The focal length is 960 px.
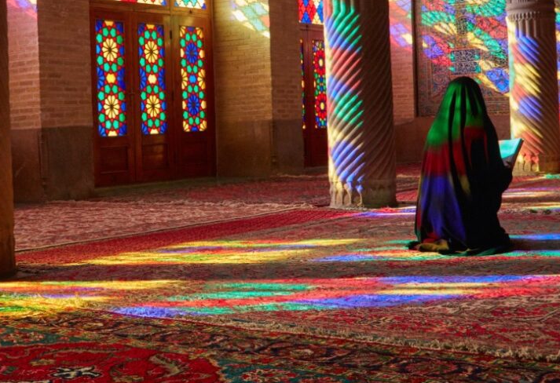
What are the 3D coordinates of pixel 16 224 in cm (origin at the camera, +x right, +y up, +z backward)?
(-246, -31, -891)

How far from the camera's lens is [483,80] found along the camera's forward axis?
18.4m

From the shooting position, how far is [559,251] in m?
6.05

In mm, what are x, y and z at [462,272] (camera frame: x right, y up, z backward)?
(997, -445, -5386)

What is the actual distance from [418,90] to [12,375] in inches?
646

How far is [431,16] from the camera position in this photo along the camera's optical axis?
18792 mm

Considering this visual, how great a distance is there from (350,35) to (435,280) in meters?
4.63

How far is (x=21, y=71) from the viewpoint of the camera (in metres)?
11.8

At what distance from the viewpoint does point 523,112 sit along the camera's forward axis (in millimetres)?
13275

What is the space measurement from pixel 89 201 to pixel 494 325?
8585 millimetres

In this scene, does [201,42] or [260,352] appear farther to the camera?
[201,42]

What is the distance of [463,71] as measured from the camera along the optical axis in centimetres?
1855

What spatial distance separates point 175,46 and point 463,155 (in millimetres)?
9271

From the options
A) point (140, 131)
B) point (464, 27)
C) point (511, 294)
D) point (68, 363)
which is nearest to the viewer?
point (68, 363)

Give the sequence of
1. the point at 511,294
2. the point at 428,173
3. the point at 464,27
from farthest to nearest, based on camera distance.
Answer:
the point at 464,27 → the point at 428,173 → the point at 511,294

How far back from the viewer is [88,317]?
431 centimetres

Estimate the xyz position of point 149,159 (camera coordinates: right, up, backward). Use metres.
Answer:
(-1.93, 0.47, -14.17)

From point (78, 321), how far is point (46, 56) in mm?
8063

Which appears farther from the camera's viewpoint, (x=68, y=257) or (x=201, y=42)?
(x=201, y=42)

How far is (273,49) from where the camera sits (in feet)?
49.7

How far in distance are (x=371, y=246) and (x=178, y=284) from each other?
186 centimetres

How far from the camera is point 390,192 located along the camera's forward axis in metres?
9.49

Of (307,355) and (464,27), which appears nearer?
(307,355)
